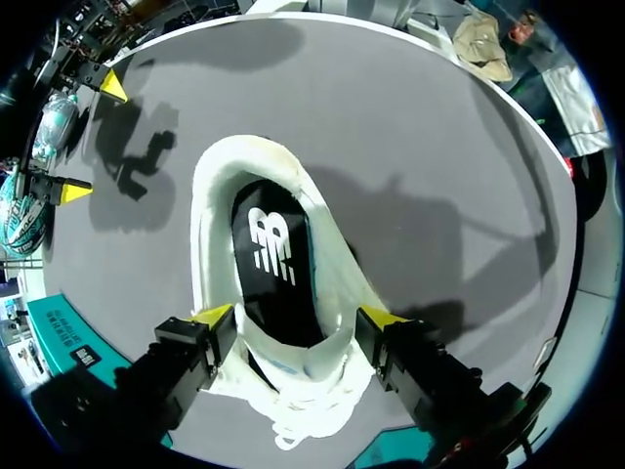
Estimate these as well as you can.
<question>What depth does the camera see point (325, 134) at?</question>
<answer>19.3 cm</answer>
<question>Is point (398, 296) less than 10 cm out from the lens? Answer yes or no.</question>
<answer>no</answer>
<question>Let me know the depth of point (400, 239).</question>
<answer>19.2 cm</answer>
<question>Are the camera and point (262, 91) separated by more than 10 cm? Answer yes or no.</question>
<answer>yes</answer>
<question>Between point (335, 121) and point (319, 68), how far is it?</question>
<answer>8.4 cm</answer>
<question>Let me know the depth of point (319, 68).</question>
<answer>19.3 cm</answer>
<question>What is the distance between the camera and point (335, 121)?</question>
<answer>19.3 cm</answer>
